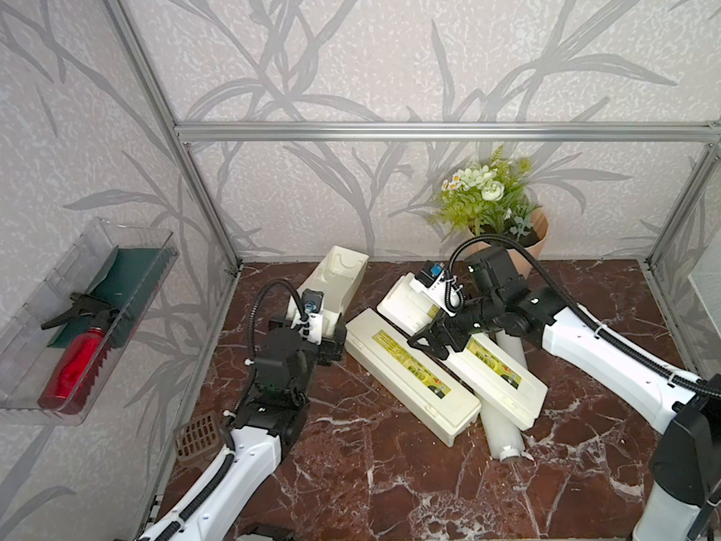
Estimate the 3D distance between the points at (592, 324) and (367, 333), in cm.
52.4
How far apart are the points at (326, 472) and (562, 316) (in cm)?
56.8
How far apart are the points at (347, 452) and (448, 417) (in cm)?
22.5
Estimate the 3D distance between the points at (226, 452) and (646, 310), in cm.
101.4
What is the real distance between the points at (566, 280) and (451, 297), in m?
0.60
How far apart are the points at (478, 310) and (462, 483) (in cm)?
37.7
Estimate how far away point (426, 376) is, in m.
0.90
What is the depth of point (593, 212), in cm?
116.1
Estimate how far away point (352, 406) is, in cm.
95.5
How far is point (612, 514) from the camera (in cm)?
81.9
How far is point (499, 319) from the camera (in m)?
0.63
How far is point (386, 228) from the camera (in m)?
1.20
